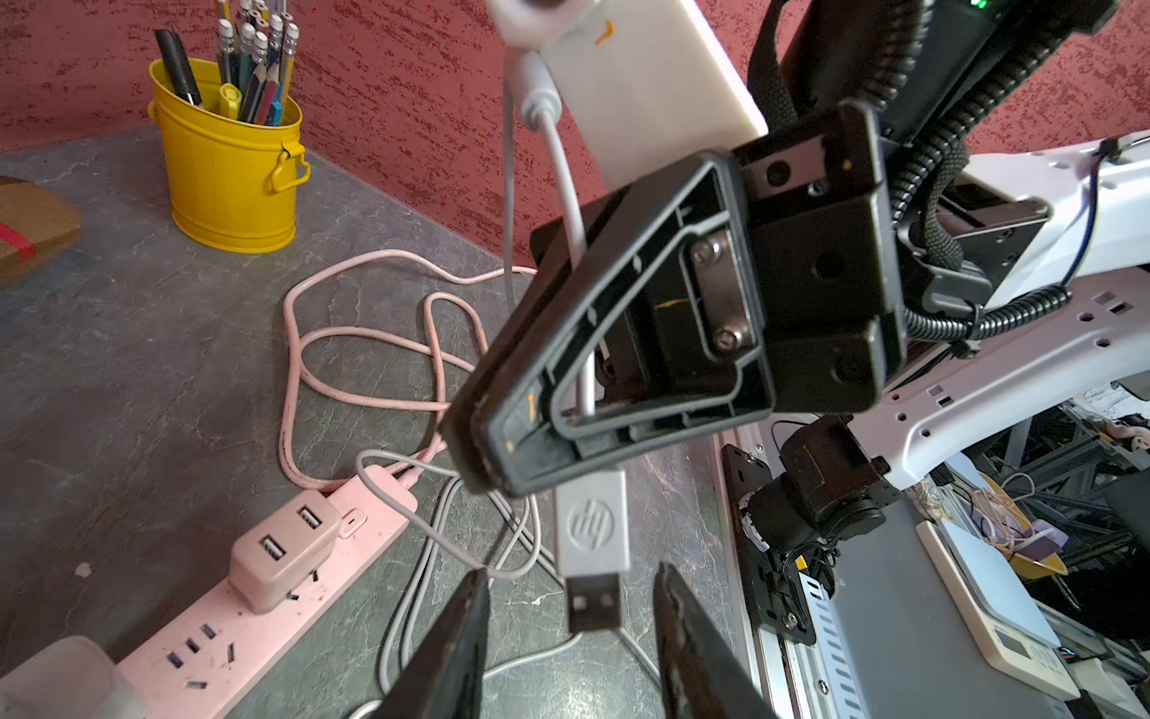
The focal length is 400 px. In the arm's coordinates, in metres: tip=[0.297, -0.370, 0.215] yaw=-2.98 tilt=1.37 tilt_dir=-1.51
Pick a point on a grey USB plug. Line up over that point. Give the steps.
Grey USB plug: pixel (590, 529)
Going straight down, the gripper lands at: (571, 584)
Gap right in the image ≈ -0.004 m
Gap up in the image ≈ 0.003 m
Image right, in the arm's axes = (cos(yaw), sin(yaw)) = (cos(-2.98), sin(-2.98)) = (-0.987, -0.161)
Image up, in the arm's axes = (-sin(yaw), cos(yaw)) = (0.161, -0.987)
Move = gap right · image right + gap up · image up = -0.004 · (-0.987, -0.161) + 0.003 · (0.161, -0.987) = (0.004, -0.002) m
Target = tip + move = (0.297, -0.370) + (0.004, -0.002) = (0.301, -0.372) m
Length of the move = √(0.004² + (-0.002)²) = 0.004 m
Lined up already (within 0.02 m)? 0.004 < 0.02, so yes
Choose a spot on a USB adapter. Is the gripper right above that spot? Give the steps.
USB adapter: pixel (284, 547)
Going straight down, the gripper lands at: (571, 584)
Gap right in the image ≈ -0.083 m
Gap up in the image ≈ 0.049 m
Image right, in the arm's axes = (cos(yaw), sin(yaw)) = (cos(-2.98), sin(-2.98)) = (-0.987, -0.161)
Image up, in the arm's axes = (-sin(yaw), cos(yaw)) = (0.161, -0.987)
Move = gap right · image right + gap up · image up = -0.083 · (-0.987, -0.161) + 0.049 · (0.161, -0.987) = (0.090, -0.035) m
Target = tip + move = (0.297, -0.370) + (0.090, -0.035) = (0.387, -0.405) m
Length of the move = √(0.090² + (-0.035)²) = 0.097 m
Lined up (within 0.02 m)? 0.097 ≥ 0.02, so no
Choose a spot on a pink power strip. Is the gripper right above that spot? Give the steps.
Pink power strip: pixel (248, 628)
Going straight down, the gripper lands at: (571, 584)
Gap right in the image ≈ -0.089 m
Gap up in the image ≈ 0.031 m (measured parallel to the ground, though from here the point appears below the landing spot)
Image right, in the arm's axes = (cos(yaw), sin(yaw)) = (cos(-2.98), sin(-2.98)) = (-0.987, -0.161)
Image up, in the arm's axes = (-sin(yaw), cos(yaw)) = (0.161, -0.987)
Move = gap right · image right + gap up · image up = -0.089 · (-0.987, -0.161) + 0.031 · (0.161, -0.987) = (0.093, -0.016) m
Target = tip + move = (0.297, -0.370) + (0.093, -0.016) = (0.390, -0.386) m
Length of the move = √(0.093² + (-0.016)²) = 0.094 m
Lined up (within 0.02 m)? 0.094 ≥ 0.02, so no
